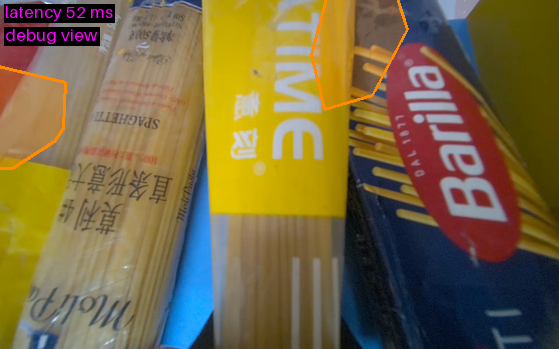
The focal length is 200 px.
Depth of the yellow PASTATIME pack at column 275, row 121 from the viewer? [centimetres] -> about 6.0 centimetres
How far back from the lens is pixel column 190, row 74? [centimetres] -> about 12.3 centimetres
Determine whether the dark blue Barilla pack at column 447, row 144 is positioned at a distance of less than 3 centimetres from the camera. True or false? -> false
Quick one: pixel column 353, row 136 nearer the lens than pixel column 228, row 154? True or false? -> false
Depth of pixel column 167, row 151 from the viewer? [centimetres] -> about 11.0 centimetres
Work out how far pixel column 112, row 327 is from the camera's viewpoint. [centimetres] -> about 8.9 centimetres
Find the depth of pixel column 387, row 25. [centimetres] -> about 9.0 centimetres
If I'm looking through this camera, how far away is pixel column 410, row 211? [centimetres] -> about 7.2 centimetres
